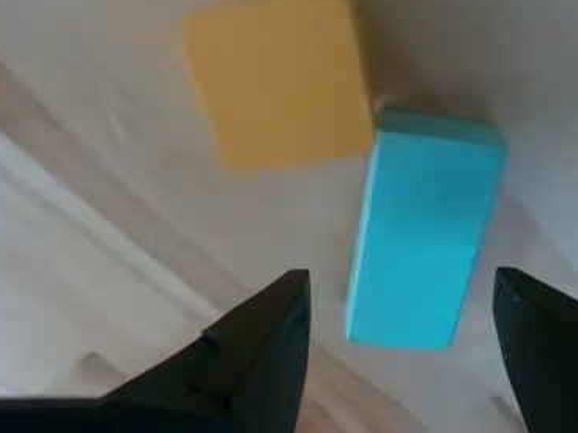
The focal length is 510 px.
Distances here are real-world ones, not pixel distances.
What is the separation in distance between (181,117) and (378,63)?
50 millimetres

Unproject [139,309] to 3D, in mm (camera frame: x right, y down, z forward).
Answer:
(-45, 28, 164)

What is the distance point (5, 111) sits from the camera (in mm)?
137

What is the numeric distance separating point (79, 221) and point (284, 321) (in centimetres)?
9.1

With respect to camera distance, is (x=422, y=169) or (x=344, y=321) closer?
(x=422, y=169)

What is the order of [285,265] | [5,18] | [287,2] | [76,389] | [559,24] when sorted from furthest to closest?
1. [76,389]
2. [285,265]
3. [5,18]
4. [559,24]
5. [287,2]

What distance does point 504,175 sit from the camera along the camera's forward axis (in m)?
0.125

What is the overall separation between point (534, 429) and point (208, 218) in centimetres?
9.6

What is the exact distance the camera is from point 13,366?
0.602 ft

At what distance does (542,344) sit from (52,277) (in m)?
0.139

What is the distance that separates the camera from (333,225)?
140 mm

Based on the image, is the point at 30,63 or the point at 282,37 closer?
the point at 282,37

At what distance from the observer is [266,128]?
0.095 metres

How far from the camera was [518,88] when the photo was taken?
113mm

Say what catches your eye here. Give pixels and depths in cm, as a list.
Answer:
- orange block (282, 68): 8.9 cm
- teal block (422, 235): 11.8 cm

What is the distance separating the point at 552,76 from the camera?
0.363 ft

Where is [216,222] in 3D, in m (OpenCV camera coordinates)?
(-0.019, 0.002, 0.145)

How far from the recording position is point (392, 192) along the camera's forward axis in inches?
4.47
